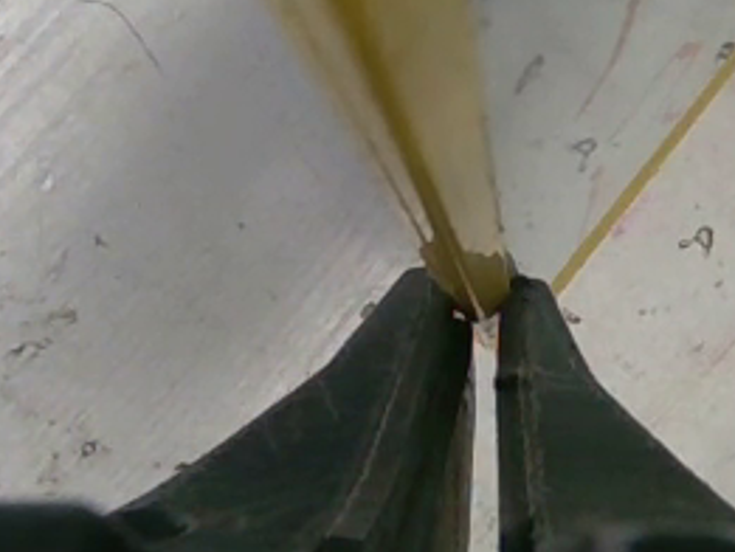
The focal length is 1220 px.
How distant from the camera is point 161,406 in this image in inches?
9.24

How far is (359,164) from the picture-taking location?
23.4cm

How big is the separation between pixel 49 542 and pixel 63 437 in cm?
20.2

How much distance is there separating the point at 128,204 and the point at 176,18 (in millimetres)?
35

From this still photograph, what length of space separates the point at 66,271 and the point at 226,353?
3.3cm

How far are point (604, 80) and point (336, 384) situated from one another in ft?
0.503

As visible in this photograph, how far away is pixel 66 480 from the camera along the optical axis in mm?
234

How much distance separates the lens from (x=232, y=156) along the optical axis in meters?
0.229

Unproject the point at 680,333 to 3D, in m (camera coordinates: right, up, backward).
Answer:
(0.066, -0.012, -0.254)

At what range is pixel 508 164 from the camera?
9.57 inches

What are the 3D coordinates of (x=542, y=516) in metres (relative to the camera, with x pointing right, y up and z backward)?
(0.011, -0.015, -0.077)

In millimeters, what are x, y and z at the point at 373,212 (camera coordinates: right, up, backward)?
(2, 12, -236)

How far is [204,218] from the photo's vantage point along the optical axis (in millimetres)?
230

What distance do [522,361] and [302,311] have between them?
129mm

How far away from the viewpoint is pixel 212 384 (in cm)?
23.6

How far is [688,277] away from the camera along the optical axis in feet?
0.826

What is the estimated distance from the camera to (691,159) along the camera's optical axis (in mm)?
247
